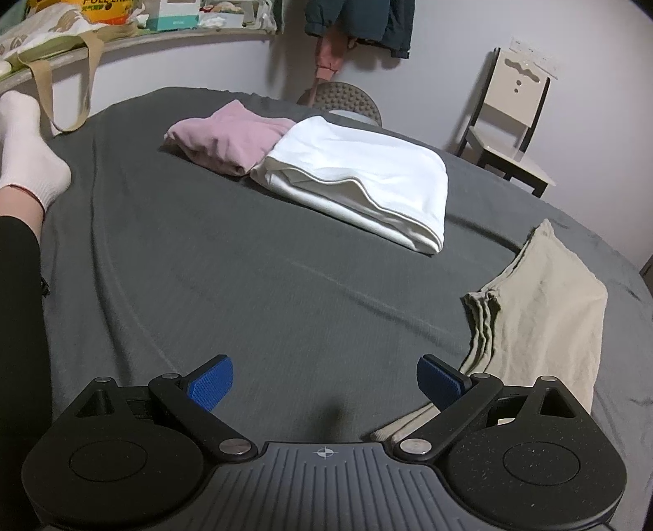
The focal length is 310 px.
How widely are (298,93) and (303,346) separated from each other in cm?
161.6

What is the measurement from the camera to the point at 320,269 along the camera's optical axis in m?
0.266

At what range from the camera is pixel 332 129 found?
416 millimetres

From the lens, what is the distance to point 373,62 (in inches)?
53.99

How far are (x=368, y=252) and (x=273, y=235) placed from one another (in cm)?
9.2

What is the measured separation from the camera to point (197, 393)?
0.097m

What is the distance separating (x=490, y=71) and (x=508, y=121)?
298 mm

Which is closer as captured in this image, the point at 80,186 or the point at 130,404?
the point at 130,404

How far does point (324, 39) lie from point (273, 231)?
1.231 meters

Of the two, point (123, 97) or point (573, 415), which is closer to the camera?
point (573, 415)

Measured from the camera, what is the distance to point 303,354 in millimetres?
204

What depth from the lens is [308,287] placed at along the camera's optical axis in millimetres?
248

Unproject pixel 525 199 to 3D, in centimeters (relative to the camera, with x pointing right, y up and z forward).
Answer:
(42.5, 14.9, 55.2)

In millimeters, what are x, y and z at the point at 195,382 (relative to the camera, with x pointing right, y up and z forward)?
(-47, -41, 97)

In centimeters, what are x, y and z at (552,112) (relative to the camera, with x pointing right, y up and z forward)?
(124.9, 88.0, 122.4)

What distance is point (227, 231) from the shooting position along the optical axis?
27.4cm

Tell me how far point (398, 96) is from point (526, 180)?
798 millimetres

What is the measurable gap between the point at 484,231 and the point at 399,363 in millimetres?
264

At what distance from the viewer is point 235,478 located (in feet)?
0.162

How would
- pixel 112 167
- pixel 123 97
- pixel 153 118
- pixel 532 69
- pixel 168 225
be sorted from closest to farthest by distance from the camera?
pixel 168 225, pixel 112 167, pixel 153 118, pixel 123 97, pixel 532 69

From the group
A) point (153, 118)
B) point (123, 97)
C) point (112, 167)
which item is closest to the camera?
point (112, 167)

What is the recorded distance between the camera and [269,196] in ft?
1.078

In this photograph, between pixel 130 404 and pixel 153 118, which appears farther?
pixel 153 118
